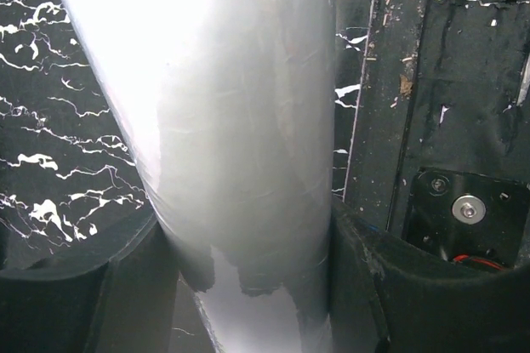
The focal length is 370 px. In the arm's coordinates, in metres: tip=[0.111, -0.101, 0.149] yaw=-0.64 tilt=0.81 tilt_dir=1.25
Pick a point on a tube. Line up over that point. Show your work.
Tube: pixel (202, 19)
Going straight down, the gripper lands at: (251, 196)
Gap right in the picture ~ 0.019 m, after correcting for the viewing angle (in raw pixels, the point is left of the landing spot)
Gap up in the picture ~ 0.050 m
Picture right, in the arm's axes = (cos(yaw), sin(yaw)) = (cos(-0.64), sin(-0.64)) = (0.802, -0.597)
Picture up, in the arm's axes = (-sin(yaw), cos(yaw)) = (0.597, 0.802)
Move = gap right * picture right + gap up * picture up = 0.019 * (0.802, -0.597) + 0.050 * (0.597, 0.802) = (0.045, 0.029) m
Goal = tip + move = (0.111, -0.101) + (0.045, 0.029) = (0.156, -0.072) m
Length of the move = sqrt(0.045**2 + 0.029**2) = 0.054 m
Lined up before the move (within 0.02 m)? 0.054 >= 0.02, so no
